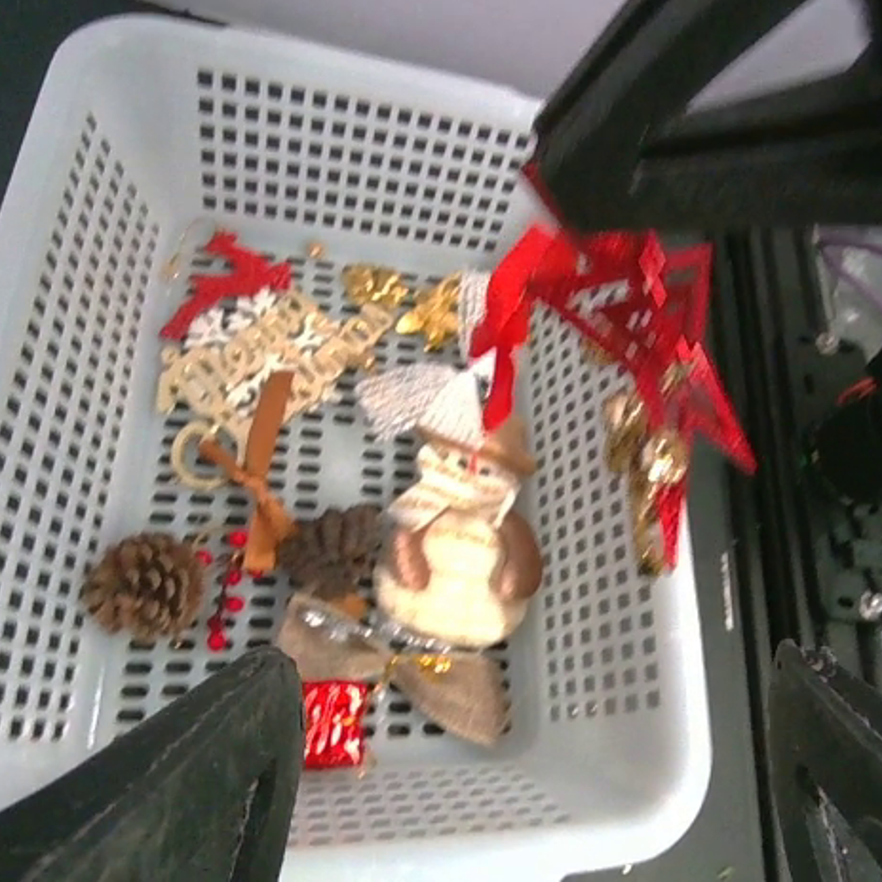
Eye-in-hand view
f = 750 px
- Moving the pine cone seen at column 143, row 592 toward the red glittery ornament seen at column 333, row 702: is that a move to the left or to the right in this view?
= right
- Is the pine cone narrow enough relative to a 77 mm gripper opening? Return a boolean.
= True
